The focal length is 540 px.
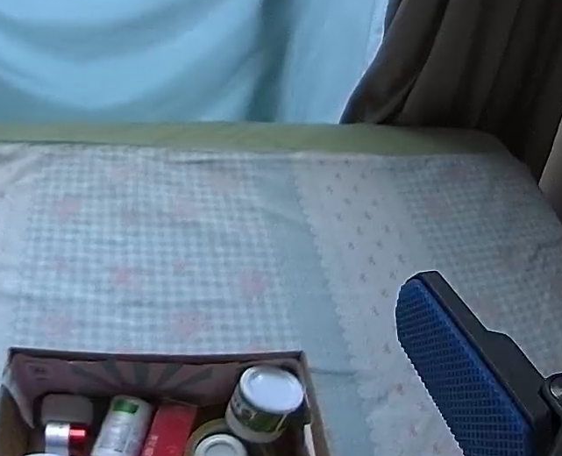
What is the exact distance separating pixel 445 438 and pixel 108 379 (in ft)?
1.318

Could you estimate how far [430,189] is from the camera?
3.018ft

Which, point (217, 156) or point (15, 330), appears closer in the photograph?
point (15, 330)

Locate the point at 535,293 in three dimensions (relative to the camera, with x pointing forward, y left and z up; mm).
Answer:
(791, -405, -117)

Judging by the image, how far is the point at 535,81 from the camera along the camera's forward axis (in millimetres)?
1038

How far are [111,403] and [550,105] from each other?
0.994 meters

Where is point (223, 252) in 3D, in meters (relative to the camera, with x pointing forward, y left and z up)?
(0.758, 0.080, -0.035)

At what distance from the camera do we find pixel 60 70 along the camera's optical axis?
1000 mm

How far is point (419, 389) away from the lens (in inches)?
25.86

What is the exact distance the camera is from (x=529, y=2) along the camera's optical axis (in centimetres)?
92.3

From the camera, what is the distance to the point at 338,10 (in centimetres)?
106.0

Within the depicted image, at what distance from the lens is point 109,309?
656 mm

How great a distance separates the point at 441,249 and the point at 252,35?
57.6cm

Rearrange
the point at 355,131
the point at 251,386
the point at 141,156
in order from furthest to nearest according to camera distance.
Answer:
the point at 355,131 → the point at 141,156 → the point at 251,386

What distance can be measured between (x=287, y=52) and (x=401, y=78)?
0.263 meters

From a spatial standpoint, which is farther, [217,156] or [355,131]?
[355,131]

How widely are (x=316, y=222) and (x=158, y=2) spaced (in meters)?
0.526

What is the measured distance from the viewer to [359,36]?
111.2 centimetres

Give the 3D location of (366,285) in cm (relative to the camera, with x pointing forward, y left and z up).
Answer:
(76.4, -12.2, -8.3)

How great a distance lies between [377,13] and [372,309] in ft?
2.166

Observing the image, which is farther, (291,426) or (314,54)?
(314,54)

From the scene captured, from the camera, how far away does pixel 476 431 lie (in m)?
0.092

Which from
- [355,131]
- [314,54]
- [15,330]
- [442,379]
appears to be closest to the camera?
[442,379]
